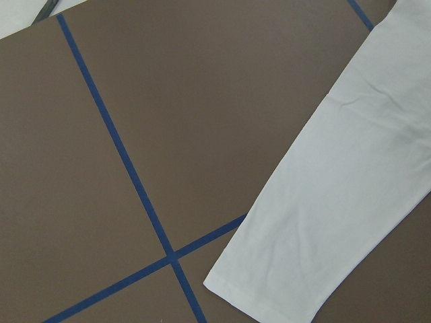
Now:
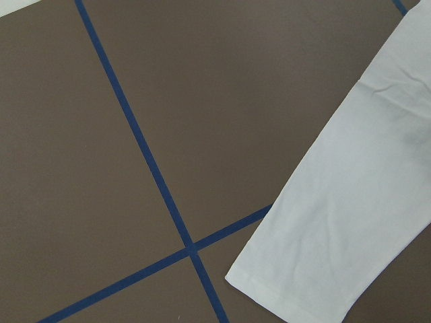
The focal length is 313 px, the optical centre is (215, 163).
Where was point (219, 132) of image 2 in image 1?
[197, 147]
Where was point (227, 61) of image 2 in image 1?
[204, 79]
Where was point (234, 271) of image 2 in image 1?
[212, 277]
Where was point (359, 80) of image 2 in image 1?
[328, 94]
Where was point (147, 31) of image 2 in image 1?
[129, 52]
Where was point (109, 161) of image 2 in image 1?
[95, 176]
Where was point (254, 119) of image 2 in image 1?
[230, 134]
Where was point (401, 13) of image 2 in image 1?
[368, 29]
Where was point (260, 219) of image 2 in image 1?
[236, 227]
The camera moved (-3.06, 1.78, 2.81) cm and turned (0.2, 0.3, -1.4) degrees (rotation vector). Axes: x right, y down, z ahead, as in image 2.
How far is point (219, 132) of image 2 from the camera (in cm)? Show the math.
Same point in image 1: (197, 147)
Lens distortion: small
Without the rotation = (197, 147) rotated by (-0.2, -0.3, 1.4) degrees = (196, 148)
Disparity in x = 196 − 219 = -23 px
Pixels from centre = 196 − 215 = -19 px
Depth = (focal length × move right − pixels from centre × move ahead) ÷ disparity = (313 × (-3.06) − (-19) × 2.81) ÷ (-23) = (-957.78 − (-53.39)) ÷ (-23) = -904.39 ÷ (-23) = 39.3 cm
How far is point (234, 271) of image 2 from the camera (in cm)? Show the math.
Same point in image 1: (212, 277)
Lens distortion: small
Without the rotation = (212, 277) rotated by (-0.2, -0.3, 1.4) degrees = (208, 278)
Disparity in x = 208 − 234 = -26 px
Pixels from centre = 208 − 215 = -7 px
Depth = (focal length × move right − pixels from centre × move ahead) ÷ disparity = (313 × (-3.06) − (-7) × 2.81) ÷ (-26) = (-957.78 − (-19.67)) ÷ (-26) = -938.11 ÷ (-26) = 36.1 cm
